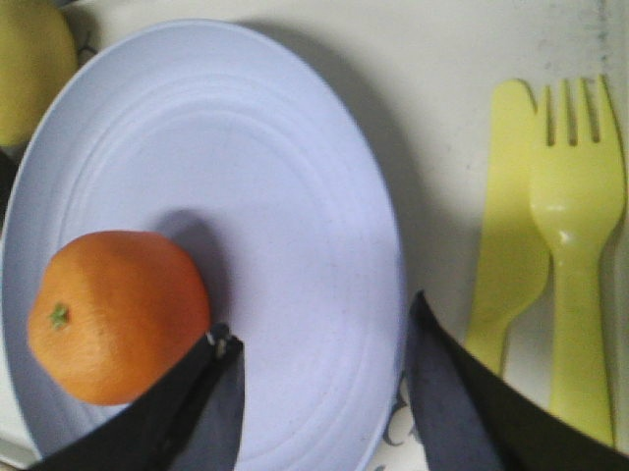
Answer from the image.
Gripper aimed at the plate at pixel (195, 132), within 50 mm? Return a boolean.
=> False
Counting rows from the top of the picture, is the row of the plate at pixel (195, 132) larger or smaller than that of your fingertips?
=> Smaller
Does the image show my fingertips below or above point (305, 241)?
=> Below
